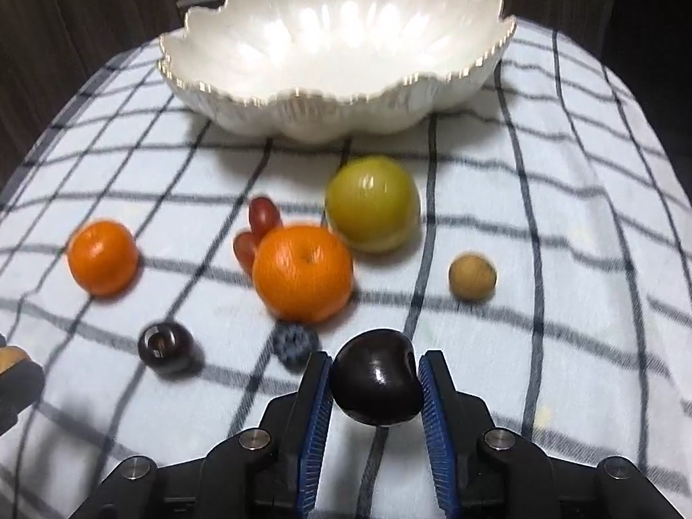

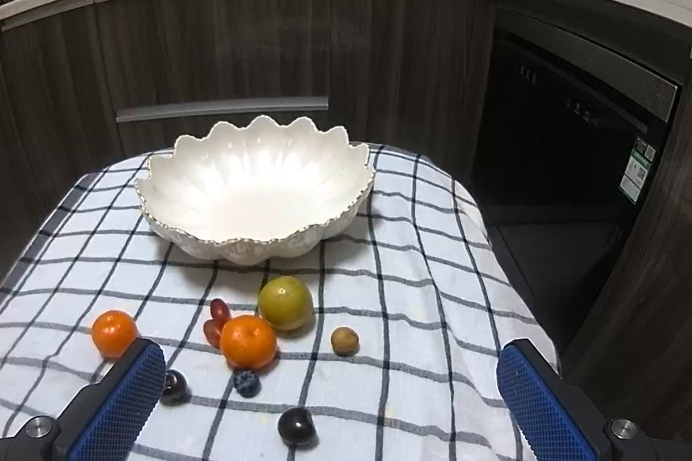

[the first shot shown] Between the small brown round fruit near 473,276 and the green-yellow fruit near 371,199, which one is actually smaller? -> small brown round fruit
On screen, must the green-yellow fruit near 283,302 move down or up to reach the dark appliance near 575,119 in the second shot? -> up
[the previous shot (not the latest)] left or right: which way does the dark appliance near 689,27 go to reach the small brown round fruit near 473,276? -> left
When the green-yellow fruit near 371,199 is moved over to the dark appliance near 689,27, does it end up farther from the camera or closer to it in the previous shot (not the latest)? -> farther
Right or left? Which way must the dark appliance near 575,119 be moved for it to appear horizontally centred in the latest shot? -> left
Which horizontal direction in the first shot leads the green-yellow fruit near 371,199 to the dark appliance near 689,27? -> right
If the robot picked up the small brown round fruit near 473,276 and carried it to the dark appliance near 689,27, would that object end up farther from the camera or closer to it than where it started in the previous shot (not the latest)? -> farther
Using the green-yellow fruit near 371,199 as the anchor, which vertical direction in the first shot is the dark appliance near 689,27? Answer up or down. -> up
